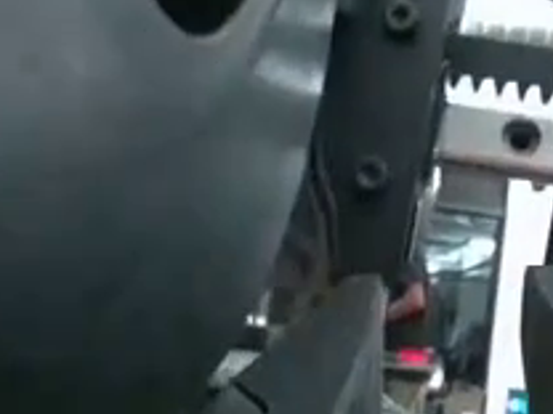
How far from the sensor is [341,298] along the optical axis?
0.09m

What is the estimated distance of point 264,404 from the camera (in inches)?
2.73

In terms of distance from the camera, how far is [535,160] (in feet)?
0.43

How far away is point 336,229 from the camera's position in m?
0.12

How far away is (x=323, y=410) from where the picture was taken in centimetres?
6.7
